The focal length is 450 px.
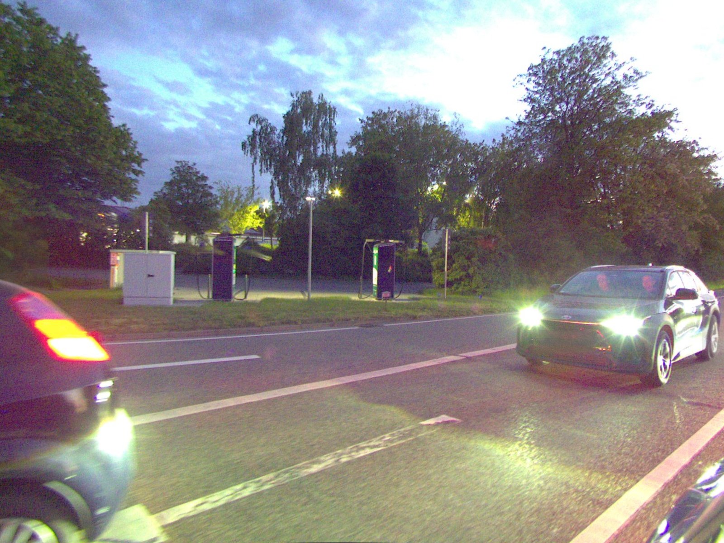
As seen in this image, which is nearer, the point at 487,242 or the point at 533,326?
the point at 533,326

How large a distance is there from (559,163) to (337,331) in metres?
30.7

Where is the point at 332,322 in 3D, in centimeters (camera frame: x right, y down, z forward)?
(-75, 123, 1132)

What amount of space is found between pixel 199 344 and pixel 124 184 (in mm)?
15288

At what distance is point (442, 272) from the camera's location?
23.1m

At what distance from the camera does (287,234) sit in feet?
112

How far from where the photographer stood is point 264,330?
1016cm

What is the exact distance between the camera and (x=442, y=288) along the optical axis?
22.9 meters

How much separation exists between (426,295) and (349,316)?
10.3m

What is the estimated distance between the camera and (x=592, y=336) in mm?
5993

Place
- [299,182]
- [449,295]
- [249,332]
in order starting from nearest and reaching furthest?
[249,332]
[449,295]
[299,182]

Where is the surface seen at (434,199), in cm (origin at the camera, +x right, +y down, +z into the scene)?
(673, -645, 4226)

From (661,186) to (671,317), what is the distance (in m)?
36.2

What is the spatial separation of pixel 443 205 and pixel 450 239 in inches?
824

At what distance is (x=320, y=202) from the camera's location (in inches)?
1359

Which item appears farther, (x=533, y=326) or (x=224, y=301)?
(x=224, y=301)

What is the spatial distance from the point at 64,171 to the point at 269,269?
16.8m

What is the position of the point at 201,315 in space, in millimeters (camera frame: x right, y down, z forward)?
(-4194, 1103, 11547)

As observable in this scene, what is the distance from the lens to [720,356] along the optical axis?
27.0 feet

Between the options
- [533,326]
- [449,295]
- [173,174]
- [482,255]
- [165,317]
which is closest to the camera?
[533,326]

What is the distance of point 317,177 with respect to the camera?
35.8m

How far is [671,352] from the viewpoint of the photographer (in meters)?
6.30

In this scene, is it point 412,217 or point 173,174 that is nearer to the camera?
point 412,217
